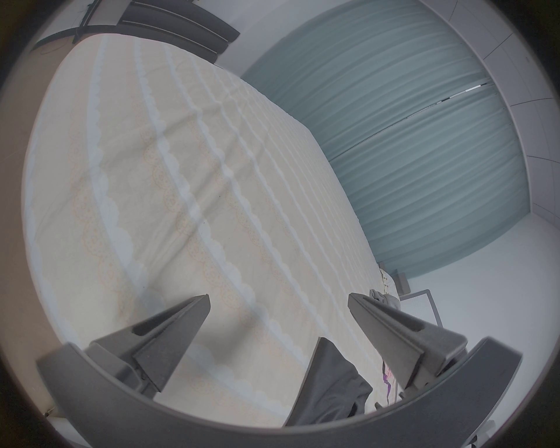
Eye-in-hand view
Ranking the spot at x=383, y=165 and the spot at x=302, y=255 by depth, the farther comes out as the spot at x=383, y=165.
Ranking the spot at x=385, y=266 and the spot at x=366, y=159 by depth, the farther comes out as the spot at x=385, y=266.
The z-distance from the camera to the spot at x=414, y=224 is 1.26 meters.
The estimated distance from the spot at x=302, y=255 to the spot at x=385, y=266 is 1.84 meters.
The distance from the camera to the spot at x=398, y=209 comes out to 1.29 meters.
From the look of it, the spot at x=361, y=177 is 1.37 meters from the camera.
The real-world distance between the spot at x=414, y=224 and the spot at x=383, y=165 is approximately 0.69 meters.
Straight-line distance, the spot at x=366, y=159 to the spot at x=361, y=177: 0.19 meters.
